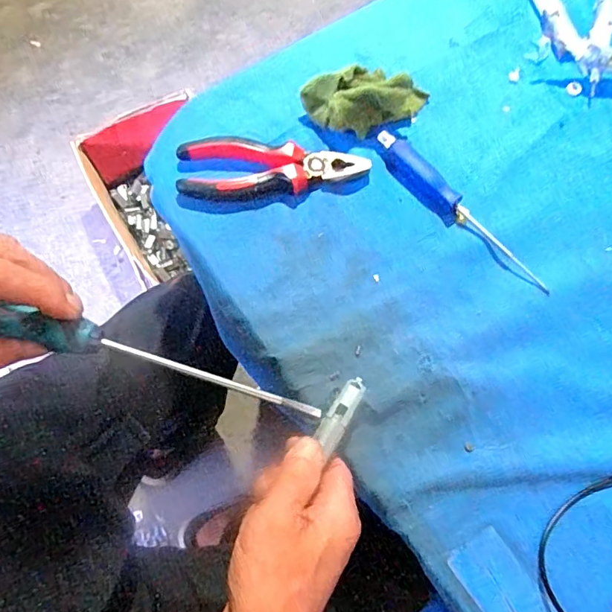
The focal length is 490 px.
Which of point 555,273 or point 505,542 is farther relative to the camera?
point 555,273

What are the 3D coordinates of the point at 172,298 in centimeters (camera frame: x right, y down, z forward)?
(-15.7, -0.8, 57.7)

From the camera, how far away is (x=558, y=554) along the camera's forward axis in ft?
1.07

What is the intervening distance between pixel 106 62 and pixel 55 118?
0.21 m

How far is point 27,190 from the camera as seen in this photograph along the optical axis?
3.804 feet

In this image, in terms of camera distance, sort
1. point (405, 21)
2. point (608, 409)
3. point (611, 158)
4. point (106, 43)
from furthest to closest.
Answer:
point (106, 43)
point (405, 21)
point (611, 158)
point (608, 409)

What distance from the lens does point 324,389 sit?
36.2 centimetres

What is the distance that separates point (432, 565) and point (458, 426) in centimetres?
9.8

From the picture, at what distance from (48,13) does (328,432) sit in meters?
1.50

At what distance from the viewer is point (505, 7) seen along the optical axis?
51.2 cm

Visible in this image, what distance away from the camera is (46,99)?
125.1cm

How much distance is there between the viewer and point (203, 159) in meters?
0.43

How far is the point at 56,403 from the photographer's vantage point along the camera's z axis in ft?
1.53

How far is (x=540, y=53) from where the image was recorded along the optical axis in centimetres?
49.7

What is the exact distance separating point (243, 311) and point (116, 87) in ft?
3.75

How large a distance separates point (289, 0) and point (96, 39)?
0.54m

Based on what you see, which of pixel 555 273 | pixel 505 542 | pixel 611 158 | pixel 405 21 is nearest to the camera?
pixel 505 542

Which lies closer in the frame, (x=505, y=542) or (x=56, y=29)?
(x=505, y=542)

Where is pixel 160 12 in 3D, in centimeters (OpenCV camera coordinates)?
(-41.7, -83.9, 145.7)

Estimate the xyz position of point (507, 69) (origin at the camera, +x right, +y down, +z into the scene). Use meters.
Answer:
(0.196, -0.229, 0.490)

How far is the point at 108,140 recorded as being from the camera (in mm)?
1026

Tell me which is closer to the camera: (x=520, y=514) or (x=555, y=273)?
(x=520, y=514)

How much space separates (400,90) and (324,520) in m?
0.35
